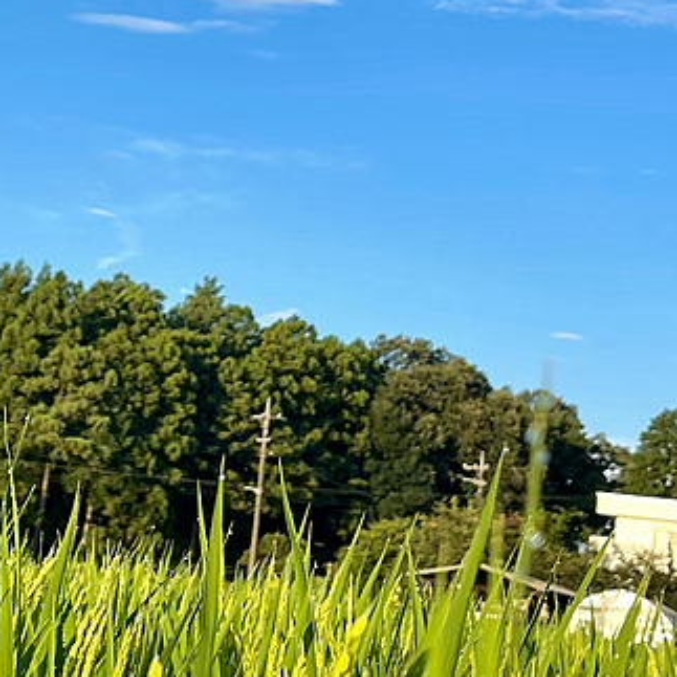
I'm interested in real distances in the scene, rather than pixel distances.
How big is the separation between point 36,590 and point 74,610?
152mm

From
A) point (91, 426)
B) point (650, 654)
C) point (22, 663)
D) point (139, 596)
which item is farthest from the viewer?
point (91, 426)

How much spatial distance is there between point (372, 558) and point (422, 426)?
227ft

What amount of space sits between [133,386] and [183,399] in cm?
292

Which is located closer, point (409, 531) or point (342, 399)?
point (409, 531)

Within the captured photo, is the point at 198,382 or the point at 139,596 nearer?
the point at 139,596

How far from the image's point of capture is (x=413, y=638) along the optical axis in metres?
2.64

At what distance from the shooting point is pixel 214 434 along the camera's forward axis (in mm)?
65602

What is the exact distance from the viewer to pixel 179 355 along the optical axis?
209ft

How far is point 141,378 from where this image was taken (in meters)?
62.0

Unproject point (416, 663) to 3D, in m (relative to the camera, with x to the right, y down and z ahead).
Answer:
(0.07, 0.31, 1.42)

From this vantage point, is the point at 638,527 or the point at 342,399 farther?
the point at 342,399

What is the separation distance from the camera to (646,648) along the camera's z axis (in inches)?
108

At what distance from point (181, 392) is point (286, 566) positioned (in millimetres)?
62130

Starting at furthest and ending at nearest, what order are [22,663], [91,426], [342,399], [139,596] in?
1. [342,399]
2. [91,426]
3. [139,596]
4. [22,663]

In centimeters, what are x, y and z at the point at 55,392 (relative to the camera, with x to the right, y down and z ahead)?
(-1196, 235, 5926)

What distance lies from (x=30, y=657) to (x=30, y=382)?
189ft

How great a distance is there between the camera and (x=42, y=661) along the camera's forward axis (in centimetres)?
195

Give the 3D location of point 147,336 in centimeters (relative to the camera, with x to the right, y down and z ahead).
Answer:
(-871, -5, 6408)

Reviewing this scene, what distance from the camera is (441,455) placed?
70.4 meters

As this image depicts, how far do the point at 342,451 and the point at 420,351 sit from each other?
932 cm

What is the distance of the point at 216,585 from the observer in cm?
131

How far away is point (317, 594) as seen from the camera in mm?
2251
